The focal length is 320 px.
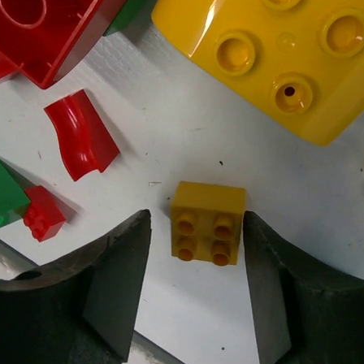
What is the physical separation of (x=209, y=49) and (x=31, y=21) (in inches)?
1.90

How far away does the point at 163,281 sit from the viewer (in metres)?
0.194

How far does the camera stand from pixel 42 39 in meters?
0.086

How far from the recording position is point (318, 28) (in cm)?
6.4

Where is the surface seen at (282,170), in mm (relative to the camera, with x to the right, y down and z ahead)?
(44, -5, 137)

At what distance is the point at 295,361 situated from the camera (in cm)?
6.7

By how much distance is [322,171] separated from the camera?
0.435 ft

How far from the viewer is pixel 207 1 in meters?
0.067

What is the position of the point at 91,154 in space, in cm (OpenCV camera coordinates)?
(-3.7, -1.1, 13.6)

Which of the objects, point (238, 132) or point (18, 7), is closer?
point (18, 7)

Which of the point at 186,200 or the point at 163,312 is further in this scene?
the point at 163,312

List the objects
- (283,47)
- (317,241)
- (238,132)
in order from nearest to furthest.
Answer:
(283,47)
(238,132)
(317,241)

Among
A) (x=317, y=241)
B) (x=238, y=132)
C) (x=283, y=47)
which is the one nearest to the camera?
(x=283, y=47)

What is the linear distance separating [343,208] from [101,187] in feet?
0.383

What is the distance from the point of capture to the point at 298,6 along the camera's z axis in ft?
0.206

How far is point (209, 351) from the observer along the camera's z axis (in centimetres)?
22.6

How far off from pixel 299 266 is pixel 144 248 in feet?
0.239

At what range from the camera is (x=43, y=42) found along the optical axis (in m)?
0.086

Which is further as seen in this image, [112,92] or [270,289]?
[112,92]

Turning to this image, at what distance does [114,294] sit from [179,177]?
68mm

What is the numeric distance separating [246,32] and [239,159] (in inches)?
2.96

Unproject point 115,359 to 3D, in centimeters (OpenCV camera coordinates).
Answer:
(-2.0, 5.3, 9.8)

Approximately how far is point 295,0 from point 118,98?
8.9cm
